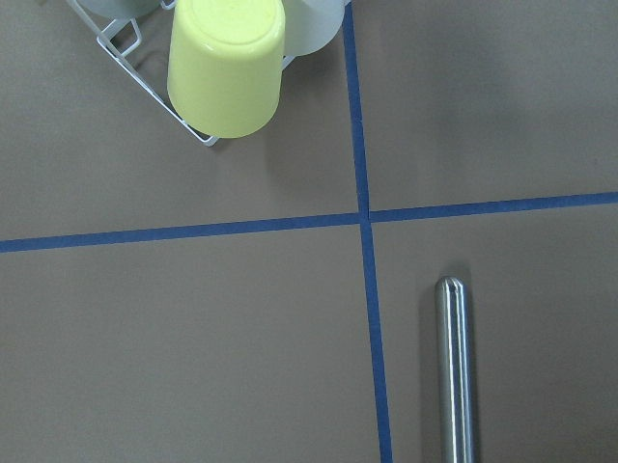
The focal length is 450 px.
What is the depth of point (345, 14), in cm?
39.4
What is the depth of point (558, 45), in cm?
39.3
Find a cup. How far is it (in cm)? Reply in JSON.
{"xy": [226, 48], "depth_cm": 23.0}
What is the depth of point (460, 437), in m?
0.360
